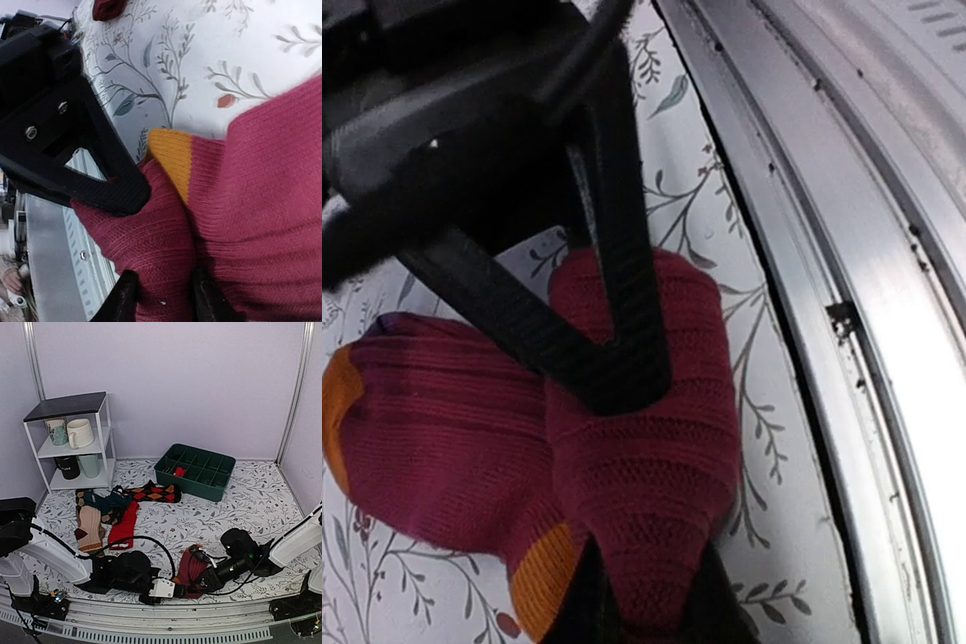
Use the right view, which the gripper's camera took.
1. How far away does the surface at (607,360) sit from the point where this was shot in cm? Round it.
9 cm.
2. Can you tell me which is farther away, the surface at (347,480) or the metal rail at (922,336)?
The surface at (347,480).
3. Please tell me the depth of the maroon socks at (640,443) as seen from the camera. Measure in cm. Round it.
9 cm.
4. Estimate the camera's range to the surface at (937,553). Measure in cm. Round it.
8 cm.
